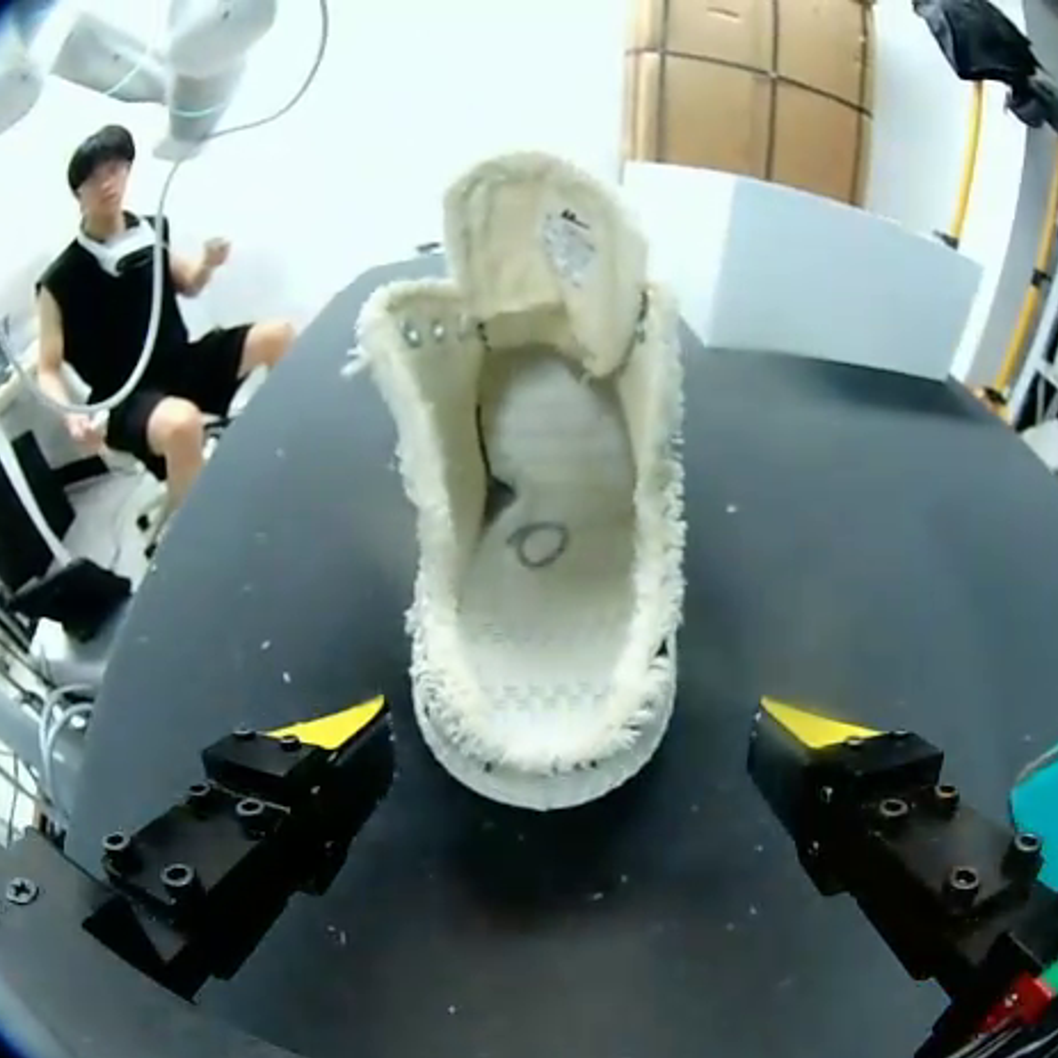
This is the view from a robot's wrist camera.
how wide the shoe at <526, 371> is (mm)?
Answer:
My estimate is 71 millimetres.
